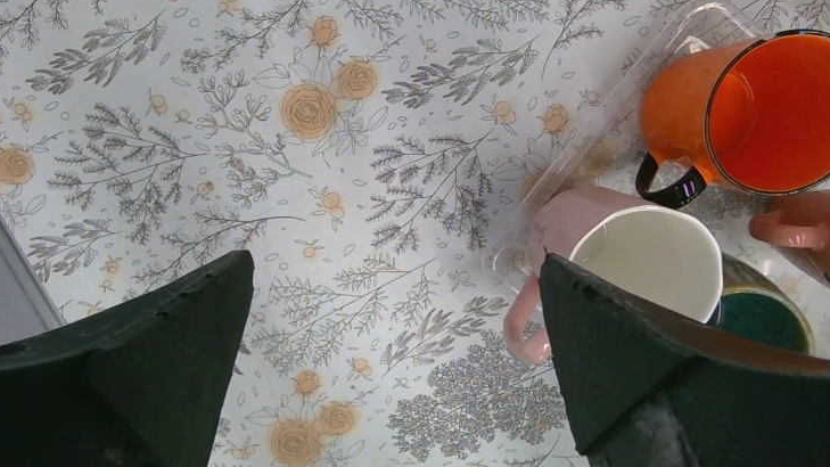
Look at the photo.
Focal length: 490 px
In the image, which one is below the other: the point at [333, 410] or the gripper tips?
the point at [333, 410]
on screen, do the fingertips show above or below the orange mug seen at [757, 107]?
below
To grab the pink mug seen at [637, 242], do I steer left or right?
right
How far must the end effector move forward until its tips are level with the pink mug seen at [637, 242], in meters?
approx. 0.094 meters
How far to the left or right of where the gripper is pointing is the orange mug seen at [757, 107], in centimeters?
right by 24.5 centimeters
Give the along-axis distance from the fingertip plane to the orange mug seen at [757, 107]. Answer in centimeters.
approx. 17.7 centimeters
